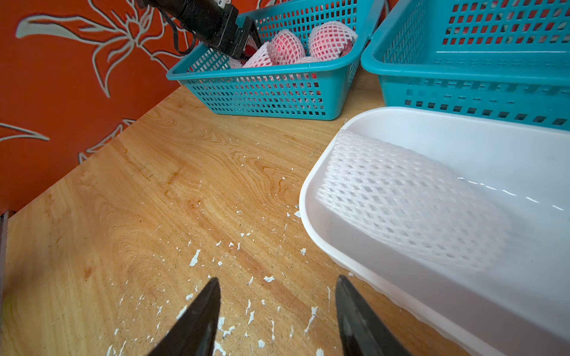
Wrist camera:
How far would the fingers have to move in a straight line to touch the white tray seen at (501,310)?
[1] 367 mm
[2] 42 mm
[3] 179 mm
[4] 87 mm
3
